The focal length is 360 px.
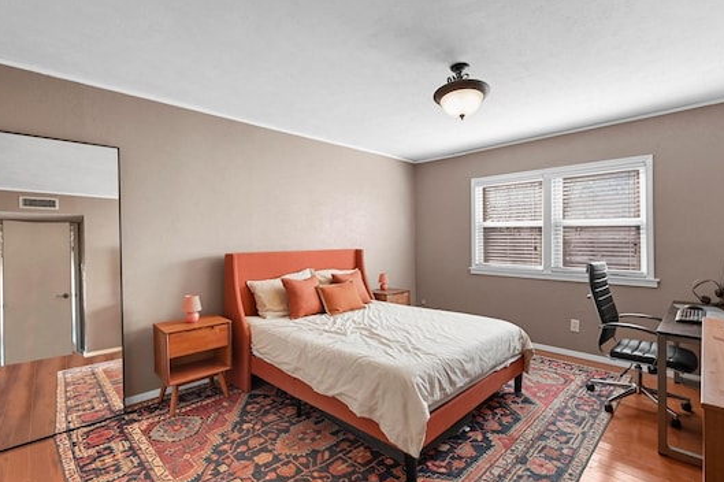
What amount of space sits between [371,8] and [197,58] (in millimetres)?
1300

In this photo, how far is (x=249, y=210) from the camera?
12.4 ft

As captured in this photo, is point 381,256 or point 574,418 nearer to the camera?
point 574,418

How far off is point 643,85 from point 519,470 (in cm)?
303

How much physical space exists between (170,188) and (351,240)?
7.24ft

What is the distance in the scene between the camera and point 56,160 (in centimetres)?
272

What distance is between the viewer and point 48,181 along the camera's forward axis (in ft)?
8.87

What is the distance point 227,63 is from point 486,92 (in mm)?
1805

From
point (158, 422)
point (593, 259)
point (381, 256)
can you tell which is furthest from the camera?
point (381, 256)

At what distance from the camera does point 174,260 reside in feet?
10.7

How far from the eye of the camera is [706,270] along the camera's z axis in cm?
310

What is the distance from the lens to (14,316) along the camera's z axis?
2613mm

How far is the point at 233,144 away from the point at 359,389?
270 cm

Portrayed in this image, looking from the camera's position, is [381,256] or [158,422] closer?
[158,422]

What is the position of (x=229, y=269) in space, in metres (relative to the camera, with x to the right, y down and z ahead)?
(-1.26, 0.27, 3.45)

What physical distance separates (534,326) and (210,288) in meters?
3.67

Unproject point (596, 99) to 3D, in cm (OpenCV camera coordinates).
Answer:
(208, -126, 306)

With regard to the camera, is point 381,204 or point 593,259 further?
point 381,204

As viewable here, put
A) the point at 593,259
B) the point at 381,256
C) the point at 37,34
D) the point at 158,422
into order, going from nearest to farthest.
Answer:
the point at 37,34
the point at 158,422
the point at 593,259
the point at 381,256

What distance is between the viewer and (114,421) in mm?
2771

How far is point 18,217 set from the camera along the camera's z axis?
2624 mm

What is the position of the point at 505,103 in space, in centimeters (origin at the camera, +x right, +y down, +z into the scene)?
(131, -124, 316)

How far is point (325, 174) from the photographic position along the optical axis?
4.43 metres
